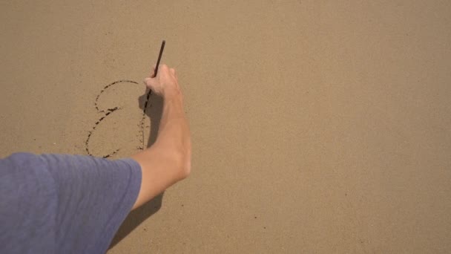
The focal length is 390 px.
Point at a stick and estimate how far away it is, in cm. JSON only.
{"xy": [155, 73], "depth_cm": 130.0}
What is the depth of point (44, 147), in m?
1.223
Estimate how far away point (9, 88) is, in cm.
129.1
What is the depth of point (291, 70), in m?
1.399
